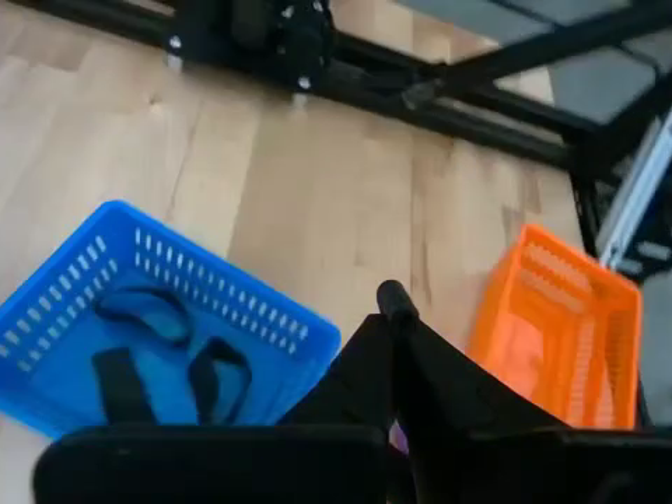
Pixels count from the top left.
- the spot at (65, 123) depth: 384 mm
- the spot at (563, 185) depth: 510 mm
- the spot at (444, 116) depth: 490 mm
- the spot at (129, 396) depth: 292 mm
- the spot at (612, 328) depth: 379 mm
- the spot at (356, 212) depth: 437 mm
